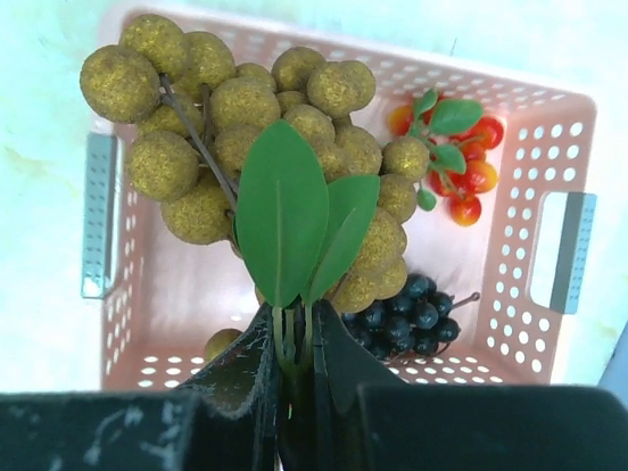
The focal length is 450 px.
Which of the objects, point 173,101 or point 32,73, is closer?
point 173,101

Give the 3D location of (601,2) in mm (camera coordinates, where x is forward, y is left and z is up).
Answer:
(361, -235, 190)

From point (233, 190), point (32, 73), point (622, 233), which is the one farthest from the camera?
point (622, 233)

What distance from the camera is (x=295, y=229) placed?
0.382 ft

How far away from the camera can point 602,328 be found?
1.346 ft

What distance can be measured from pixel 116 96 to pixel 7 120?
7.59 inches

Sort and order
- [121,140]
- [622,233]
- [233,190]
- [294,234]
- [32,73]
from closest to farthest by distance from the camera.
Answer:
1. [294,234]
2. [233,190]
3. [121,140]
4. [32,73]
5. [622,233]

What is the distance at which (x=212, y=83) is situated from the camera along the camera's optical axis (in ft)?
0.524

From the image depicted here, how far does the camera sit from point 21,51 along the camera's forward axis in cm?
26.5

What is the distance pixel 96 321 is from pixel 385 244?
15.4cm

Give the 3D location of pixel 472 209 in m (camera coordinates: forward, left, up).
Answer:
(0.331, -0.118, 0.019)

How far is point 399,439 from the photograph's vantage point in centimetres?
3.1

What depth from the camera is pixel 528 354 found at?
1.038ft

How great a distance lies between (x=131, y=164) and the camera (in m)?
0.135

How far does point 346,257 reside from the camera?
0.415 ft

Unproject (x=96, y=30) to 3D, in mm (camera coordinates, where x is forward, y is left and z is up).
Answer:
(273, 135, 127)

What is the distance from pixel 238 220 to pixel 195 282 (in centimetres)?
20.4

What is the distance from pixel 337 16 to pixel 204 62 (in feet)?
0.616

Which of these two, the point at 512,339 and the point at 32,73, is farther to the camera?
the point at 512,339

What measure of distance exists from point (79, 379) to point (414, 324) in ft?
0.769

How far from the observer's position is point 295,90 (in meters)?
0.176

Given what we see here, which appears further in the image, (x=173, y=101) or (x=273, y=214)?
(x=173, y=101)

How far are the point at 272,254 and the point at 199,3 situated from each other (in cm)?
23.9
